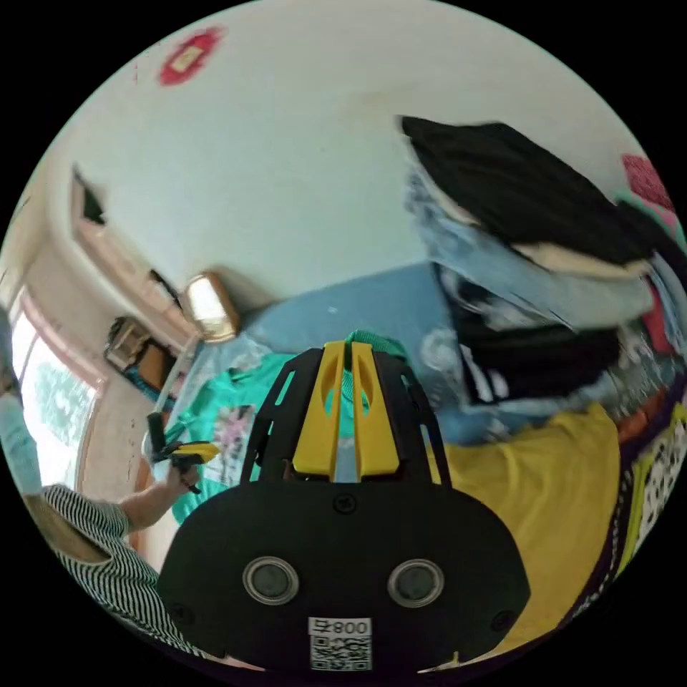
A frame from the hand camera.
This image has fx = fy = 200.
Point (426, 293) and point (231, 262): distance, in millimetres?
Best guess: 774 millimetres.
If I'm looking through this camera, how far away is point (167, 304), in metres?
Estimated at 1.281 metres.
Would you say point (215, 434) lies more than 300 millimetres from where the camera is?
yes
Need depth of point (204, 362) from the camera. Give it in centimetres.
Approximately 93.3 centimetres.
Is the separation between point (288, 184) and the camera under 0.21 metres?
no
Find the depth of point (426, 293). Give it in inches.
20.8 inches from the camera.
